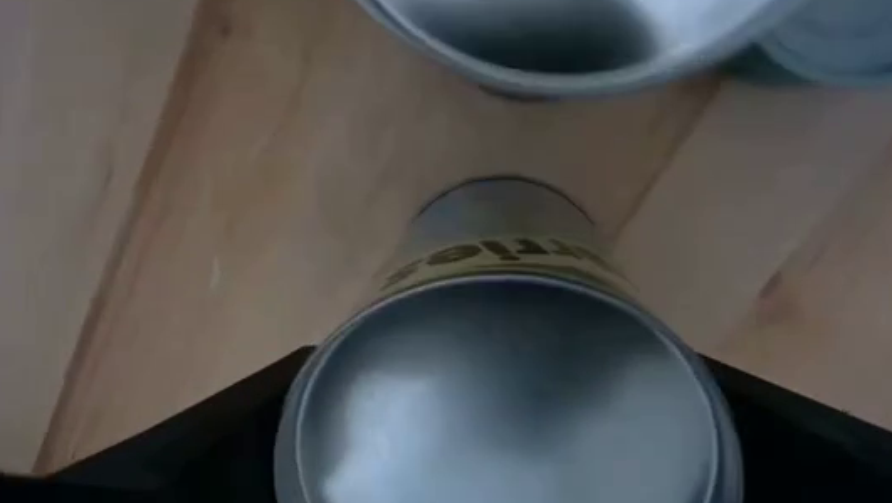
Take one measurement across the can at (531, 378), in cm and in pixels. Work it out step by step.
Physical size ≈ 5.6 cm
Edge pixels: (298, 378), (711, 378)
Size in the image = 711 - 298 = 413 px
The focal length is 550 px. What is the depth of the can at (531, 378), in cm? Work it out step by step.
Depth = focal length × physical size / size in the image = 550 × 5.6 / 413 = 7.5 cm
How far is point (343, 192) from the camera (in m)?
0.17
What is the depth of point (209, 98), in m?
0.16
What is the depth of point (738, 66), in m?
0.14
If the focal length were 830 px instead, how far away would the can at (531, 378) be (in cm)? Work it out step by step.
Depth = focal length × physical size / size in the image = 830 × 5.6 / 413 = 11.3 cm
